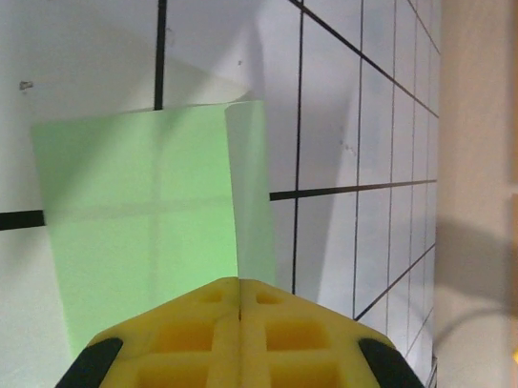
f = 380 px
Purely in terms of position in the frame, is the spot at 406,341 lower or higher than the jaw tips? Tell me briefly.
The spot at 406,341 is lower in the frame.
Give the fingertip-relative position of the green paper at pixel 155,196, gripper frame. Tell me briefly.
Move 2 cm left, 1 cm up and 3 cm forward.
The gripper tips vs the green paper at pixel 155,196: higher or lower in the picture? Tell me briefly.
The gripper tips are lower in the picture.
